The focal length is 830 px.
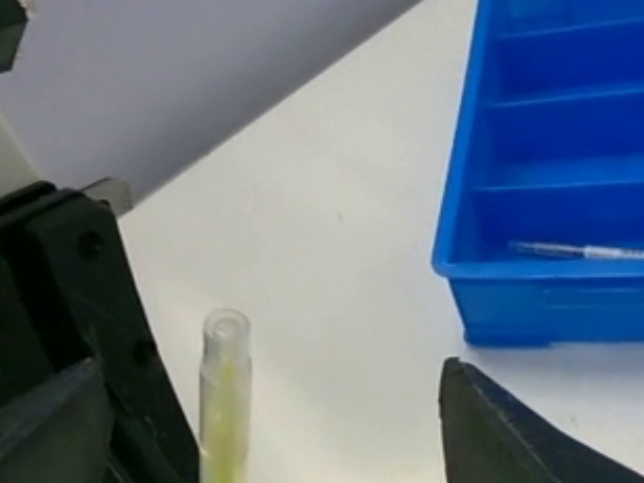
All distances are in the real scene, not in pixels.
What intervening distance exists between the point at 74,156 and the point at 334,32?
0.295 m

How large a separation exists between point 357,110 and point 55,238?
56.8 centimetres

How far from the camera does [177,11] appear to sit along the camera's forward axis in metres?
0.747

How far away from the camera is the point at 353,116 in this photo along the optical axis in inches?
29.24

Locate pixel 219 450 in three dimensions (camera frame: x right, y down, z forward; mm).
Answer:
(-20, 41, 159)

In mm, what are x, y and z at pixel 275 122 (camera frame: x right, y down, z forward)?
(-44, -111, 777)

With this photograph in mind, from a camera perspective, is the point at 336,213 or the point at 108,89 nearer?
the point at 336,213

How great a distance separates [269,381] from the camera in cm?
57.4

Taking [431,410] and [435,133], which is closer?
[431,410]

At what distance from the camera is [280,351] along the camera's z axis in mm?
589

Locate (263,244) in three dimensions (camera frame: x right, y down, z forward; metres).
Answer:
(-0.048, 0.003, 0.670)

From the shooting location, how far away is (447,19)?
0.796 metres

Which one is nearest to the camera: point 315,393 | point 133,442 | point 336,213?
point 133,442

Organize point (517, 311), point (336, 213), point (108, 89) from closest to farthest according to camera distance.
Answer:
point (517, 311) → point (336, 213) → point (108, 89)

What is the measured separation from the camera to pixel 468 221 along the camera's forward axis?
53.6cm

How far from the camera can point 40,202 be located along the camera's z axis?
0.209 metres

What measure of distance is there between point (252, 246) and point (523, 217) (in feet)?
0.741

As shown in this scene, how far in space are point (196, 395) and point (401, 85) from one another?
33.8 centimetres

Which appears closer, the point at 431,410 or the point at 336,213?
the point at 431,410

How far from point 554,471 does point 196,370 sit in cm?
52.8

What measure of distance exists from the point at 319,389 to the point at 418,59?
353mm

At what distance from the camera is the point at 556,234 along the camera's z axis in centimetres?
55.8

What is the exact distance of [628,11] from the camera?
0.691 meters
